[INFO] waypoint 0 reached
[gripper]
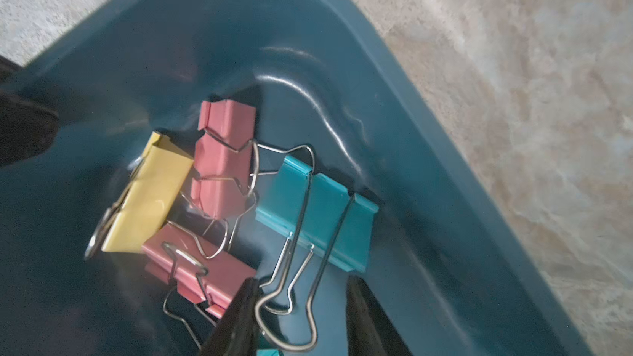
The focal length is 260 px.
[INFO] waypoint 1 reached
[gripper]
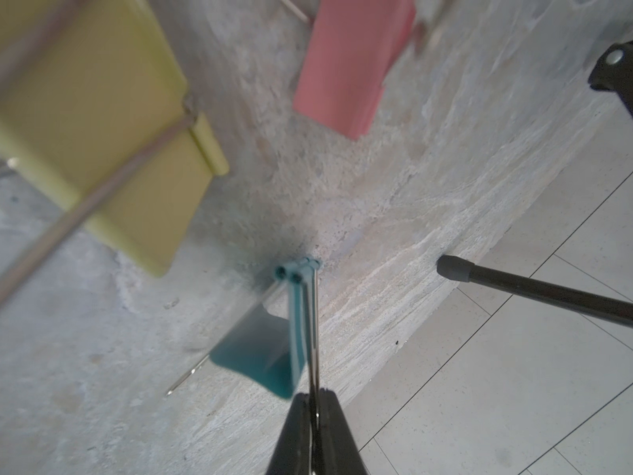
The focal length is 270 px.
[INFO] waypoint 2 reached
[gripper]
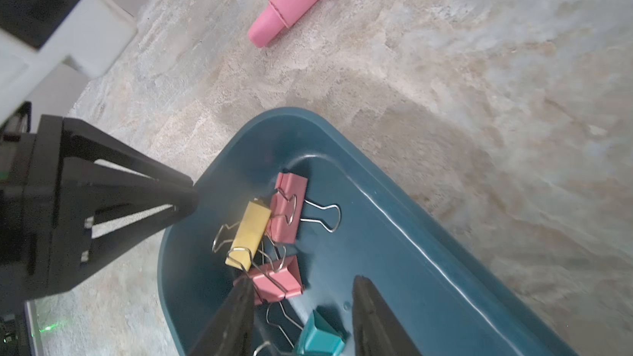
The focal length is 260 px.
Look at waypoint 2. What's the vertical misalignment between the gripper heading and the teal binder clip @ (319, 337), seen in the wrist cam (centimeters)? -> down by 9.9
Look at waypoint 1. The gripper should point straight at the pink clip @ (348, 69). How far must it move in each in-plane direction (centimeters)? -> right by 0.7 and up by 9.6
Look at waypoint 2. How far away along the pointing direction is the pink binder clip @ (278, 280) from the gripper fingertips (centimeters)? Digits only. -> 7.0
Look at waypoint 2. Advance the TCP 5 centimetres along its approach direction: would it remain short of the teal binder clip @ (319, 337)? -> no
